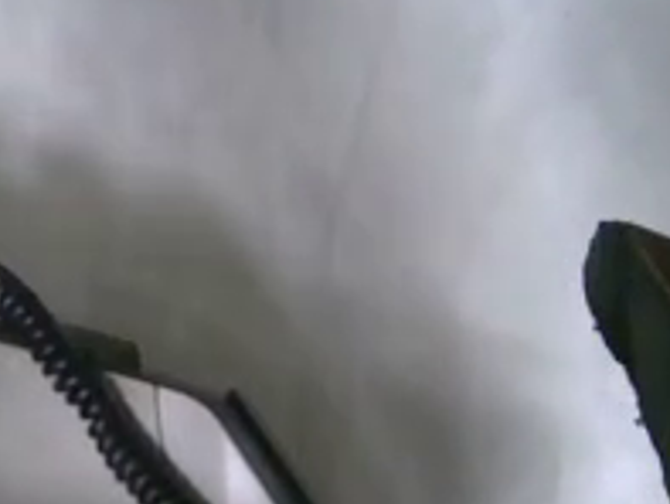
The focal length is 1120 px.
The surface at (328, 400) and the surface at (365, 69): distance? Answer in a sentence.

It comes to 0.237 metres.

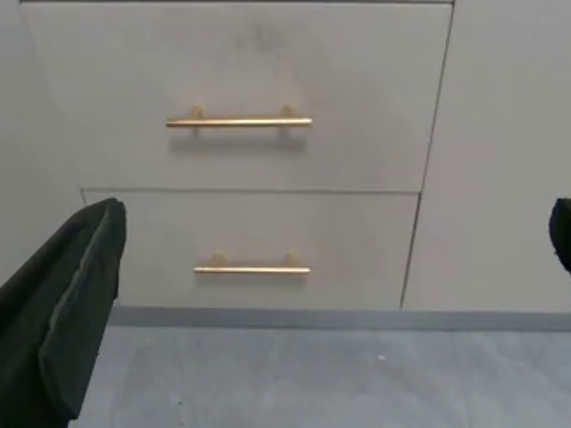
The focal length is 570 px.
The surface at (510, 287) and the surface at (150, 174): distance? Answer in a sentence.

It comes to 0.505 metres.

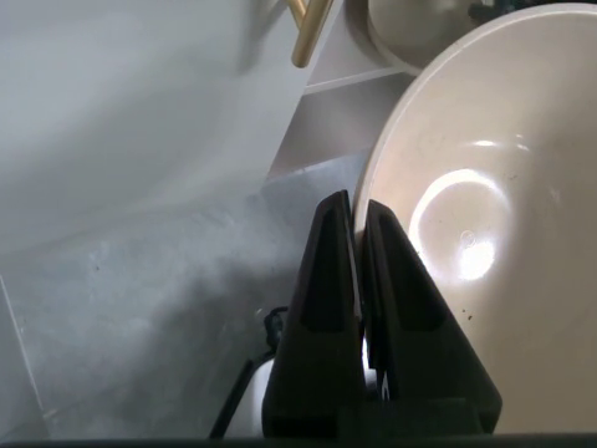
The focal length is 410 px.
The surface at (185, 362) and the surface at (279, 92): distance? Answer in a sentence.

It comes to 0.598 metres.

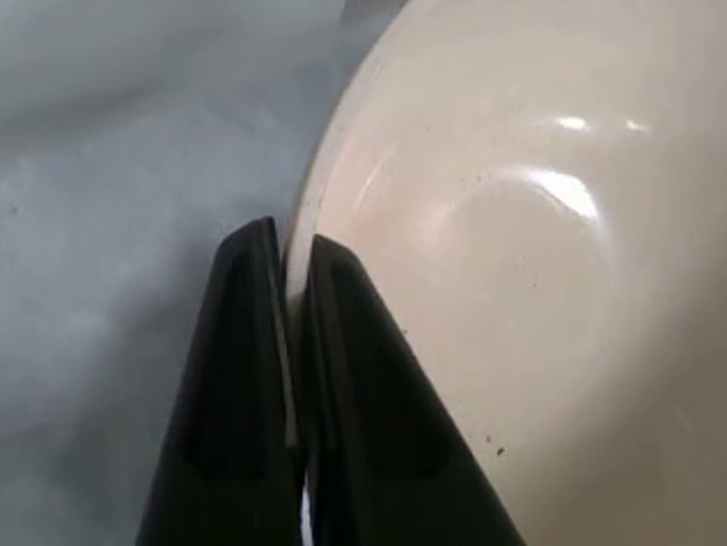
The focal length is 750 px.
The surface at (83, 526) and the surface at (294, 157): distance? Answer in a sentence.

It comes to 0.417 metres.

